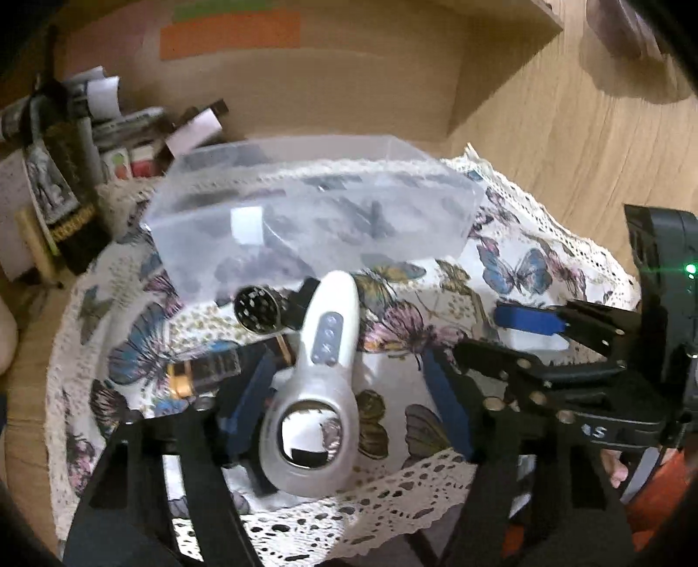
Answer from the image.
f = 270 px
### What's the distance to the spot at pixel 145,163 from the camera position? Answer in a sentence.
I'd say 22.1 centimeters.

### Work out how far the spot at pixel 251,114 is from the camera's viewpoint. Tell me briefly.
Roughly 32.8 centimeters from the viewpoint.

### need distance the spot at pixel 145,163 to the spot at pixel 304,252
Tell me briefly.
23.9 centimeters

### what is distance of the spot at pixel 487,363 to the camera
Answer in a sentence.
Its depth is about 13.0 centimeters.

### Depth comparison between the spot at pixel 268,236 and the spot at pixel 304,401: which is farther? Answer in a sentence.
The spot at pixel 268,236 lies farther out.

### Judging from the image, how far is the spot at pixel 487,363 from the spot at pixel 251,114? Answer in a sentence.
That's roughly 42.1 centimeters.

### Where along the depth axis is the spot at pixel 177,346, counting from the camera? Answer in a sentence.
The camera is 14.6 centimeters from the spot at pixel 177,346.

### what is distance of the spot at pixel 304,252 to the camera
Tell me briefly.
18.2 centimeters.

